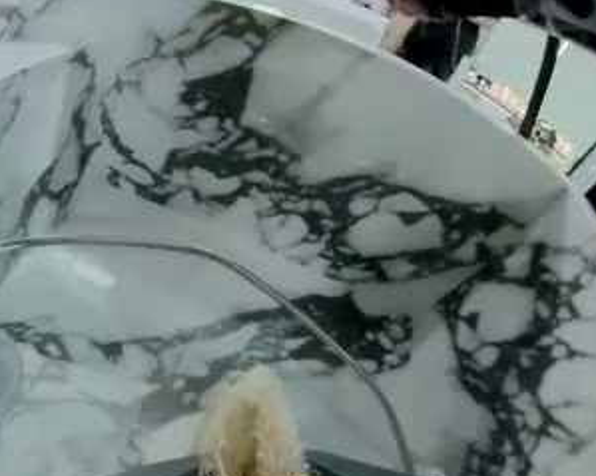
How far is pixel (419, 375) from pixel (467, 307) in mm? 61mm
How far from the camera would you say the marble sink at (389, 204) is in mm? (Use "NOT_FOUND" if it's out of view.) 203mm
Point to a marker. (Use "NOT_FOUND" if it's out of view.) NOT_FOUND
